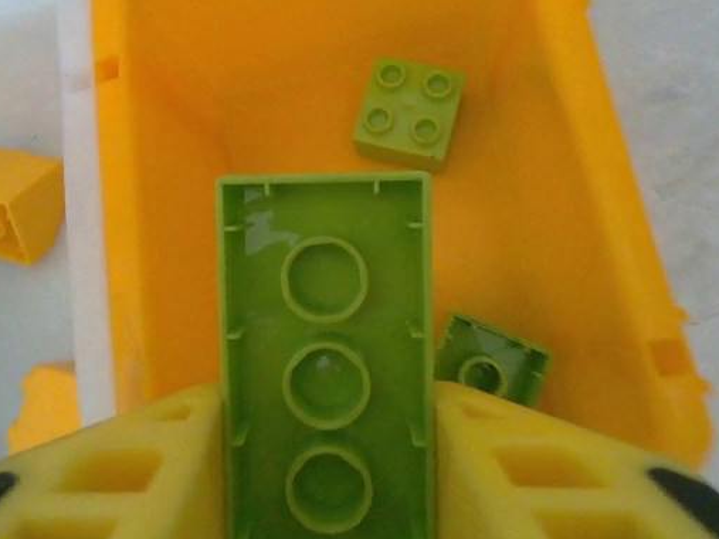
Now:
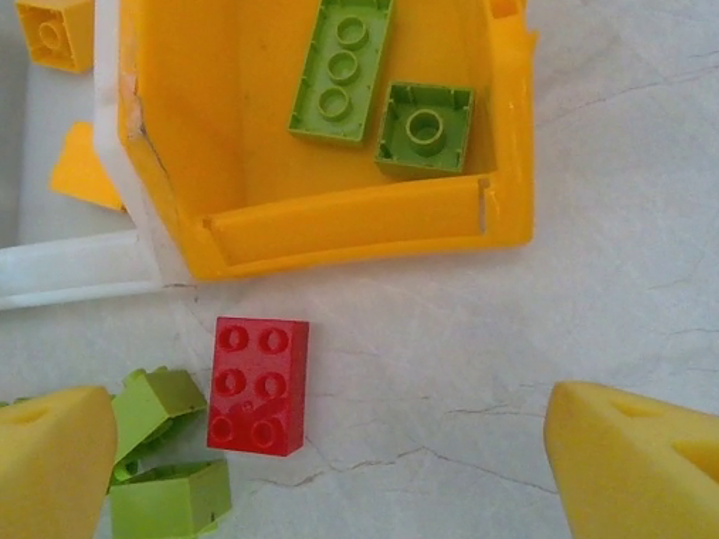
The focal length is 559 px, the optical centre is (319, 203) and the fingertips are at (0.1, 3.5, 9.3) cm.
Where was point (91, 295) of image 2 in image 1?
out of view
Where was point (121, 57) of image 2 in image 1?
[119, 389]
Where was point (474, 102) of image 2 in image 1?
[551, 370]
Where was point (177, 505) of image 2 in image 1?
out of view
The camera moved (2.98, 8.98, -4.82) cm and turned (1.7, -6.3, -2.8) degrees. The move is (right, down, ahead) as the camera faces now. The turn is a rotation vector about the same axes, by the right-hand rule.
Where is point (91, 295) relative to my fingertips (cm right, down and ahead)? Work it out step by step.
Same point in image 1: out of view, so can't triangulate
Estimated depth: about 21.8 cm
Right of the camera = (x - centre x) * depth / focal length = (91 - 319) * 21.8 / 559 = -8.9 cm
Down from the camera = (y - centre y) * depth / focal length = (295 - 203) * 21.8 / 559 = 3.6 cm
Offset = (right, down, depth) - fingertips = (-8.9, 3.6, 21.8) - (0.1, 3.5, 9.3) = (-9.0, 0.1, 12.5) cm
Between the fingers? no
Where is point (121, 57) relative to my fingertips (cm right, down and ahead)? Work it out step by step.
Same point in image 1: (119, 389)
Lens distortion: small
Corrected for the turn = (119, 389) rotated by (-1.7, 6.3, 2.8) degrees = (175, 393)
Parallax in y = 393 - 57 = 336 px
Pixels from centre = 393 - 203 = 190 px
Depth = (focal length * move down - pixels from centre * move ahead) / parallax = (559 * 8.98 - 190 * (-4.82)) / 336 = (5019.82 - (-915.8)) / 336 = 5935.62 / 336 = 17.7 cm
Right of the camera = (x - centre x) * depth / focal length = (121 - 319) * 17.7 / 559 = -6.3 cm
Down from the camera = (y - centre y) * depth / focal length = (57 - 203) * 17.7 / 559 = -4.6 cm
Offset = (right, down, depth) - fingertips = (-6.3, -4.6, 17.7) - (0.1, 3.5, 9.3) = (-6.4, -8.1, 8.4) cm
Between the fingers? no
